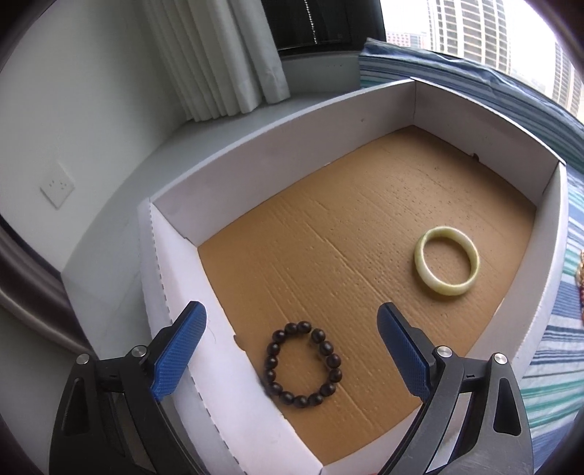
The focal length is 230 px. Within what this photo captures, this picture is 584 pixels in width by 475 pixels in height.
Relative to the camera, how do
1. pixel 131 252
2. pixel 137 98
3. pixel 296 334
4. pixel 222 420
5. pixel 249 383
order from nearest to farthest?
pixel 222 420 < pixel 249 383 < pixel 296 334 < pixel 131 252 < pixel 137 98

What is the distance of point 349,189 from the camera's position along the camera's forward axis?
284 millimetres

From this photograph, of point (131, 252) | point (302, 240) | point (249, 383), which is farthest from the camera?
point (131, 252)

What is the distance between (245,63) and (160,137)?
1.213ft

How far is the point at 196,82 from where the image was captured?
493mm

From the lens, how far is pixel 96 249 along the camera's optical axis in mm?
370

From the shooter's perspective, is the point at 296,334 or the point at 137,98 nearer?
the point at 296,334

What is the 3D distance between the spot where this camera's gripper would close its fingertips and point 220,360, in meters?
0.07

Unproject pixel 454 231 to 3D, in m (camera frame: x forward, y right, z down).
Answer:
(0.202, 0.183, -0.013)

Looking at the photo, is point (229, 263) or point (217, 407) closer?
point (217, 407)

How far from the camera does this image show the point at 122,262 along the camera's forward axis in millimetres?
319

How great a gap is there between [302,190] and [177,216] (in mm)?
164

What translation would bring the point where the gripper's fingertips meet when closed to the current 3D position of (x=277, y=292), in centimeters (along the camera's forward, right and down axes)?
(9.2, -1.2, 1.6)

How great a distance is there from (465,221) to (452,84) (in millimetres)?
404

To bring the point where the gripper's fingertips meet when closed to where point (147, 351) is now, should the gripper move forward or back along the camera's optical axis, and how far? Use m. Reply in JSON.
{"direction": "back", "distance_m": 0.062}

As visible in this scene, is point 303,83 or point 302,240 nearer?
point 302,240

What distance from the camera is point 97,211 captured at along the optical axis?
46.9cm

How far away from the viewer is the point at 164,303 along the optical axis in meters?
0.13

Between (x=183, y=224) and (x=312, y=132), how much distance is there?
202 millimetres

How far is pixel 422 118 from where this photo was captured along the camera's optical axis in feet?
1.06

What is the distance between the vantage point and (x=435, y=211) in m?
0.23

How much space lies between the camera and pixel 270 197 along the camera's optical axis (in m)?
0.30

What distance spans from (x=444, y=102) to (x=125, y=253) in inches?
24.10

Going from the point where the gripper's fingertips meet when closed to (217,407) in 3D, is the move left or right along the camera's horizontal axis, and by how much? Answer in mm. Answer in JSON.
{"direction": "left", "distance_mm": 38}

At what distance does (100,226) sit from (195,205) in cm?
40.9

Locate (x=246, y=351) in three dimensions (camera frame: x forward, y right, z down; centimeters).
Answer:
(19.3, -4.2, 10.3)

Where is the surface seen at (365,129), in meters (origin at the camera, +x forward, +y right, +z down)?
(0.313, 0.118, -0.178)
